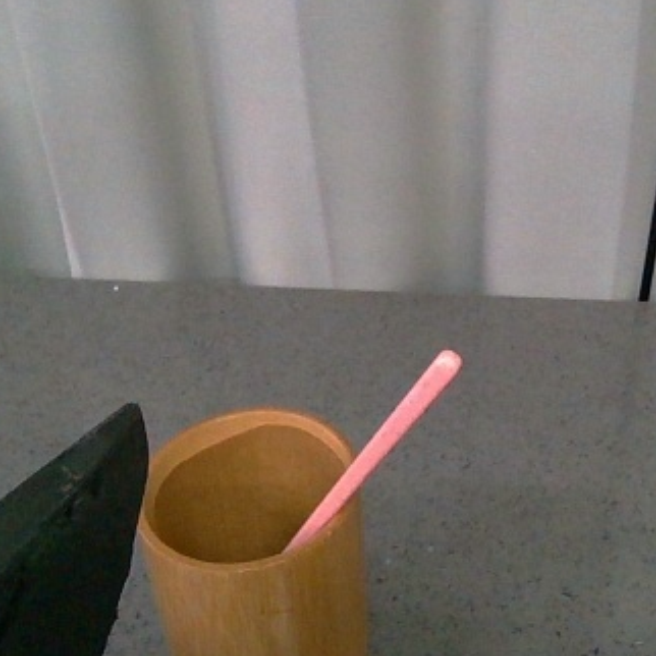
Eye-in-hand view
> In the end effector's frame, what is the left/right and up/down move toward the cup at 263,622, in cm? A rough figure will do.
left by 5 cm, down by 18 cm
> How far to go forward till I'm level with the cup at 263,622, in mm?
97 mm
